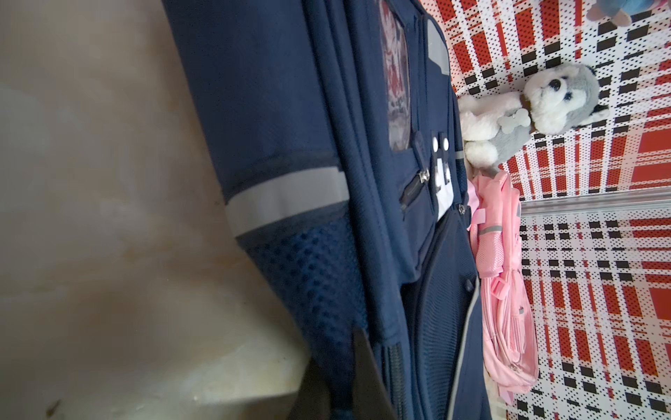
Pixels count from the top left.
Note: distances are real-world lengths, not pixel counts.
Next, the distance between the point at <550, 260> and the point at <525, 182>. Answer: 23.4 cm
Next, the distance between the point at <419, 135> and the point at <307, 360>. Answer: 17.4 cm
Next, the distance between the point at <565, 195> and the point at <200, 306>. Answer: 97.5 cm
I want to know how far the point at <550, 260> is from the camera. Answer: 71.1 cm
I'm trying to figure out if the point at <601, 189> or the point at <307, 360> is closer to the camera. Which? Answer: the point at <307, 360>
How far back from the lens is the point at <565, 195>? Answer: 71.7 cm
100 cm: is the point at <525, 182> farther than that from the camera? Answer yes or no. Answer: no
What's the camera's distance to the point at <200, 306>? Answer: 11.4 cm
